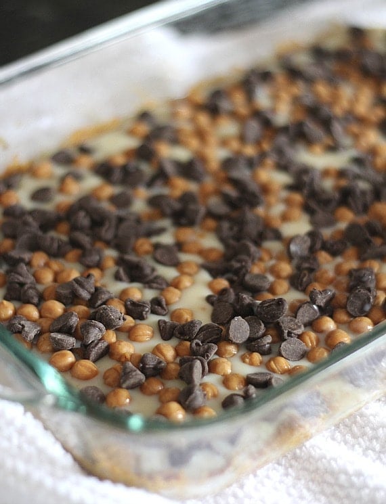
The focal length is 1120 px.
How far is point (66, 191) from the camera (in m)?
0.427
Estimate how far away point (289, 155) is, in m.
0.442
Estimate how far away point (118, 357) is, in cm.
35.7
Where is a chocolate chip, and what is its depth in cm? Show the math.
Location: (108, 316)
Edges: (93, 312), (124, 321)
Size in pixels = sqrt((124 - 93)^2 + (321 - 312)^2) = 32 px
Real size: about 1.1 cm
Depth = focal length * real size / size in pixels = 1120 * 1.1 / 32 = 38.5 cm
